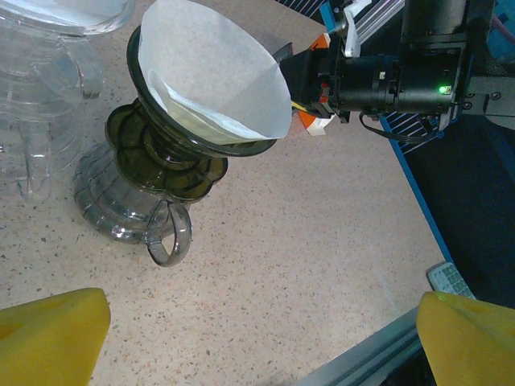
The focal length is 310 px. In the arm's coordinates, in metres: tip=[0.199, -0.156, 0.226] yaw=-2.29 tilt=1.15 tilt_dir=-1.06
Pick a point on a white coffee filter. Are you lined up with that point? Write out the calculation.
White coffee filter: at (217, 72)
Where the gripper would land, going straight down: (92, 354)
Offset right in the image ≈ 0.002 m
Offset up in the image ≈ 0.171 m
Image right, in the arm's axes = (cos(yaw), sin(yaw)) = (cos(-2.29), sin(-2.29)) = (-0.659, -0.752)
Image up, in the arm's axes = (-sin(yaw), cos(yaw)) = (0.752, -0.659)
Move = offset right * image right + offset up * image up = 0.002 * (-0.659, -0.752) + 0.171 * (0.752, -0.659) = (0.127, -0.114) m
Target = tip + move = (0.199, -0.156) + (0.127, -0.114) = (0.326, -0.270) m
Distance to move = sqrt(0.127^2 + (-0.114)^2) = 0.171 m
Lined up (within 0.02 m)? 0.171 >= 0.02, so no
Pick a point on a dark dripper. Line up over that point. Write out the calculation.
Dark dripper: at (173, 165)
Where the gripper would land, going straight down: (92, 354)
Offset right in the image ≈ 0.002 m
Offset up in the image ≈ 0.123 m
Image right, in the arm's axes = (cos(yaw), sin(yaw)) = (cos(-2.29), sin(-2.29)) = (-0.659, -0.752)
Image up, in the arm's axes = (-sin(yaw), cos(yaw)) = (0.752, -0.659)
Move = offset right * image right + offset up * image up = 0.002 * (-0.659, -0.752) + 0.123 * (0.752, -0.659) = (0.091, -0.083) m
Target = tip + move = (0.199, -0.156) + (0.091, -0.083) = (0.290, -0.239) m
Distance to move = sqrt(0.091^2 + (-0.083)^2) = 0.123 m
Lined up to begin with (within 0.02 m)? 0.123 >= 0.02, so no
